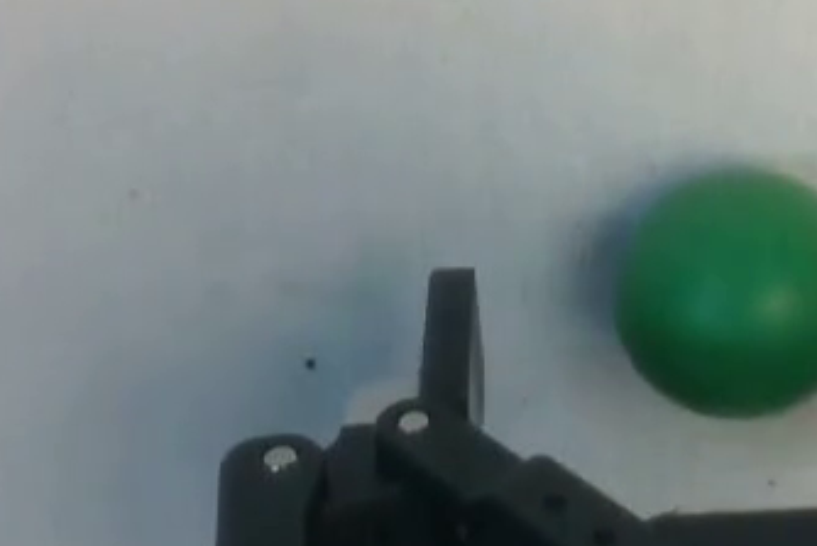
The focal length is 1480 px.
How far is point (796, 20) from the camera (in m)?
0.250
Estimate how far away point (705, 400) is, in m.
0.252
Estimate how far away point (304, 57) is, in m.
0.255
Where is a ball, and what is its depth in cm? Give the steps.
Position in the image: (739, 287)
Endpoints: (699, 173), (781, 409)
Size in pixels = √((781 - 699)² + (409 - 173)²) = 250 px
Physical size ≈ 4.2 cm
Distance from the camera = focal length · physical size / size in pixels = 1480 · 4.2 / 250 = 24.9 cm
